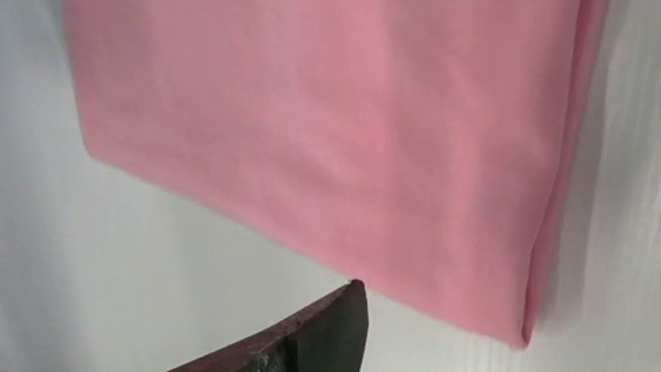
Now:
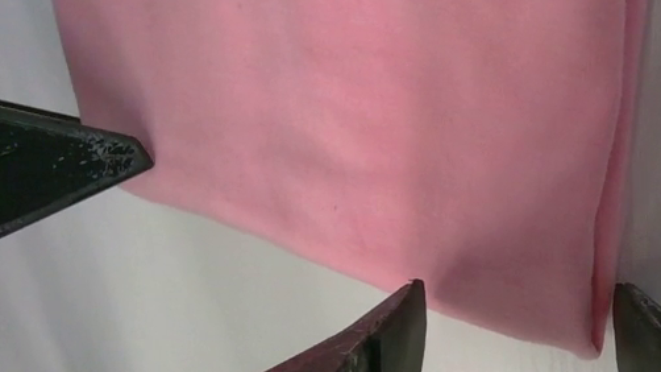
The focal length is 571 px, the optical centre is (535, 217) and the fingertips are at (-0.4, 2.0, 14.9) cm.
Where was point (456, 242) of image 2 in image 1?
[420, 250]
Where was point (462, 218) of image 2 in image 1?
[430, 231]
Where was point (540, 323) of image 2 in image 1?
[481, 317]
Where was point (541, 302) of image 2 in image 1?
[487, 301]
